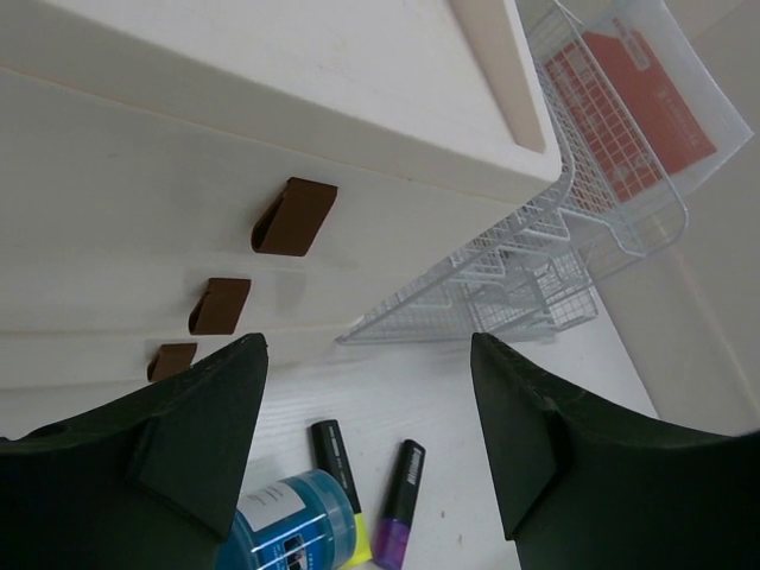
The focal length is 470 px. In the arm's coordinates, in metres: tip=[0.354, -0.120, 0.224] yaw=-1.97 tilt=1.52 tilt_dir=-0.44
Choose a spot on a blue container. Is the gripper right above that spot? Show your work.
Blue container: pixel (293, 525)
Going straight down, the gripper lands at: (165, 478)
Gap right in the picture ≈ 0.062 m
Gap up in the picture ≈ -0.028 m
Picture right, in the arm's axes = (cos(yaw), sin(yaw)) = (cos(-1.97), sin(-1.97)) = (-0.389, -0.921)
Picture up, in the arm's axes = (-sin(yaw), cos(yaw)) = (0.921, -0.389)
Move = gap right × picture right + gap up × picture up = 0.062 × (-0.389, -0.921) + (-0.028) × (0.921, -0.389) = (-0.050, -0.046) m
New position = tip + move = (0.354, -0.120) + (-0.050, -0.046) = (0.304, -0.166) m
Distance to move = √((-0.050)² + (-0.046)²) = 0.068 m
Lined up (within 0.02 m)? 0.068 ≥ 0.02, so no
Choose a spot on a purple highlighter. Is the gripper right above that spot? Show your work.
Purple highlighter: pixel (392, 537)
Going straight down, the gripper lands at: (165, 478)
Gap right in the picture ≈ 0.173 m
Gap up in the picture ≈ -0.021 m
Picture right, in the arm's axes = (cos(yaw), sin(yaw)) = (cos(-1.97), sin(-1.97)) = (-0.389, -0.921)
Picture up, in the arm's axes = (-sin(yaw), cos(yaw)) = (0.921, -0.389)
Move = gap right × picture right + gap up × picture up = 0.173 × (-0.389, -0.921) + (-0.021) × (0.921, -0.389) = (-0.087, -0.151) m
New position = tip + move = (0.354, -0.120) + (-0.087, -0.151) = (0.267, -0.271) m
Distance to move = √((-0.087)² + (-0.151)²) = 0.174 m
Lined up (within 0.02 m)? 0.174 ≥ 0.02, so no
